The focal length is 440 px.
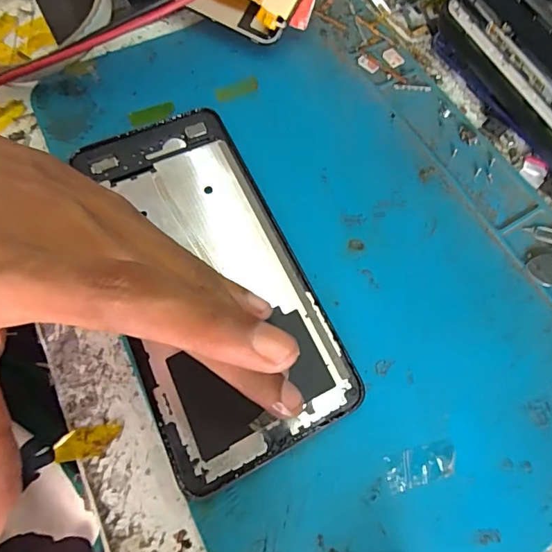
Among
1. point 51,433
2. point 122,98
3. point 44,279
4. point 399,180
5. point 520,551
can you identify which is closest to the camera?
point 44,279

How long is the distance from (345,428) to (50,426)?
279mm

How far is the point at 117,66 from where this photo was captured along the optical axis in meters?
0.245

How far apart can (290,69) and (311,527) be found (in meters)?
0.215

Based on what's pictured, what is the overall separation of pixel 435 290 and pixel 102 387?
0.466 ft

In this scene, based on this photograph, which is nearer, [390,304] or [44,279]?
[44,279]

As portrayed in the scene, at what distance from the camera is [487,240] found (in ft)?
0.652

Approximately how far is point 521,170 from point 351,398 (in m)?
0.145

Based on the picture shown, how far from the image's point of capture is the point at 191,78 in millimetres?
237

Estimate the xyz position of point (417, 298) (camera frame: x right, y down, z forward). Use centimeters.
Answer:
(6.3, 0.9, 19.2)

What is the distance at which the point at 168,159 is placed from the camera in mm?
215

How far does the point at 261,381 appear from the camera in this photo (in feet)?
0.495

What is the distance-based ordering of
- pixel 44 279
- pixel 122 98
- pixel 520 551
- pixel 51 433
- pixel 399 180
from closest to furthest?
pixel 44 279 → pixel 520 551 → pixel 399 180 → pixel 122 98 → pixel 51 433

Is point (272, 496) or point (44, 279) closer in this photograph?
point (44, 279)

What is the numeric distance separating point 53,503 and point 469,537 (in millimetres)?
310

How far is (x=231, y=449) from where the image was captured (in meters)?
0.170

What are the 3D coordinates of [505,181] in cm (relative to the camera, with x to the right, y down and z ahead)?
(11.6, -4.8, 20.8)

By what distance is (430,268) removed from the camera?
19.6cm

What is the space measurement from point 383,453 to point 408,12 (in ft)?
0.810

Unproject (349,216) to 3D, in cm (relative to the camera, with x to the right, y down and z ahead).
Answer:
(3.6, -2.9, 20.6)

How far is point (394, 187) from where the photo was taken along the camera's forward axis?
20.9 cm

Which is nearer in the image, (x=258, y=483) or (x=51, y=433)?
(x=258, y=483)

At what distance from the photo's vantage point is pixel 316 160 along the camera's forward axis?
0.714 feet
